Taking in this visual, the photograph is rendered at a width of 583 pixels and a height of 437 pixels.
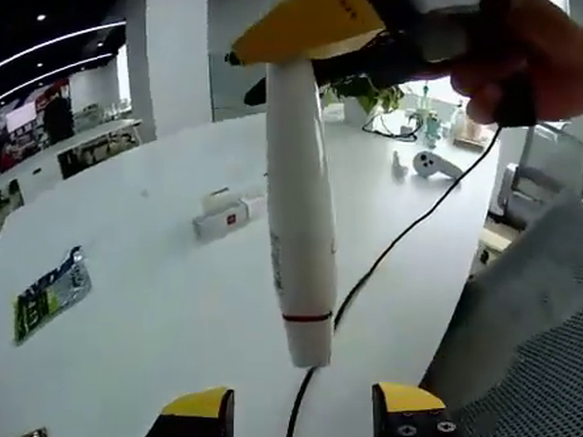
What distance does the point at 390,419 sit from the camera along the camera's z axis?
0.229 ft

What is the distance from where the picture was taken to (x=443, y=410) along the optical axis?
0.228ft

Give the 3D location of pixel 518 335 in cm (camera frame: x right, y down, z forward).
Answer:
(18.7, 8.6, 15.5)

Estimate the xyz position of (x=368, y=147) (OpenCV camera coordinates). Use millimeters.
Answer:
(230, -221, 807)

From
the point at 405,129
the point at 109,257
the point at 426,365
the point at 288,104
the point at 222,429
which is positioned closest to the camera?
the point at 222,429

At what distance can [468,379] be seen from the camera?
0.559 feet

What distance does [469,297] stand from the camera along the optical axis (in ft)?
0.891

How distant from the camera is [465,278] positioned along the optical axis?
0.298 m

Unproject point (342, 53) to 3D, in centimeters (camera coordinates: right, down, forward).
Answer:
(1.8, -6.3, 9.0)

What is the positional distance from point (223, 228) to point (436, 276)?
0.298 meters

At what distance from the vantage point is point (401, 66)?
0.131 meters

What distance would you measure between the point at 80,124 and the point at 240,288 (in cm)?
443.9

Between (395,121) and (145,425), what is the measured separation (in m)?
1.436

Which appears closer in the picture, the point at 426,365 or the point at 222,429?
the point at 222,429

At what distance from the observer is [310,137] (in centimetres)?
10.1

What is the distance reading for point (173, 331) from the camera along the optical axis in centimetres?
24.6

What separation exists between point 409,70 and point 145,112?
297.3cm

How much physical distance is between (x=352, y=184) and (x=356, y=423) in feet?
1.482

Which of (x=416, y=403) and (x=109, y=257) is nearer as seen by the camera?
(x=416, y=403)

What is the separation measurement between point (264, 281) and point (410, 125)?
1.081m

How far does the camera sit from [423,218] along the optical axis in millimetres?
428

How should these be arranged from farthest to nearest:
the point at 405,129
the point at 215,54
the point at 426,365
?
the point at 215,54, the point at 405,129, the point at 426,365
